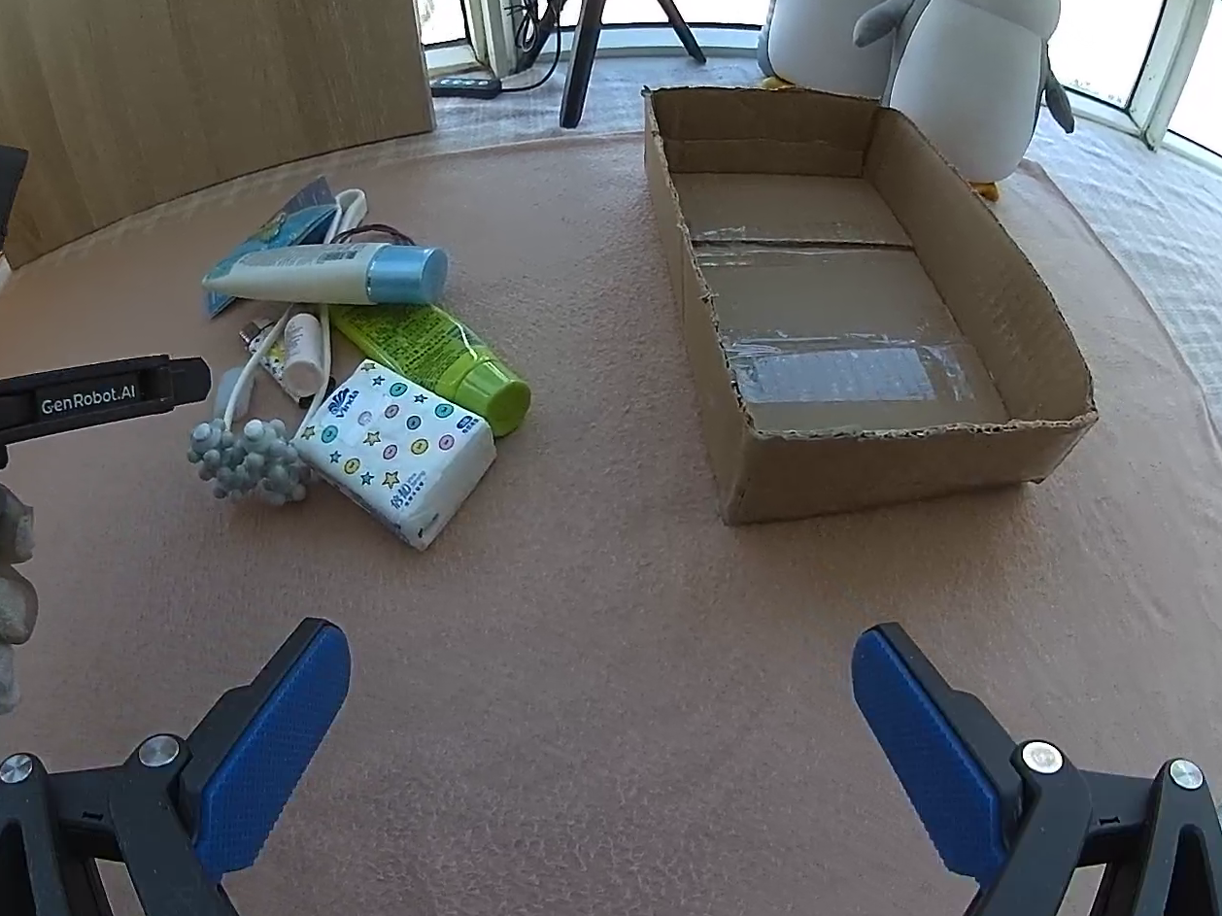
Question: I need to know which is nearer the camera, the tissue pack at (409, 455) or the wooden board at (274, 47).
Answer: the tissue pack

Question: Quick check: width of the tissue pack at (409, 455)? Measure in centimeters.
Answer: approx. 5.3 centimeters

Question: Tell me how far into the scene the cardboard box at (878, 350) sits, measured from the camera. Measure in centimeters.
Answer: approx. 27.1 centimeters

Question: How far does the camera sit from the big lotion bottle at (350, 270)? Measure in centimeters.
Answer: approx. 26.6 centimeters

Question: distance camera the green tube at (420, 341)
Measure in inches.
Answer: approx. 10.9 inches

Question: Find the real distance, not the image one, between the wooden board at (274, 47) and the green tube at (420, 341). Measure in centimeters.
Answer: approx. 32.4 centimeters

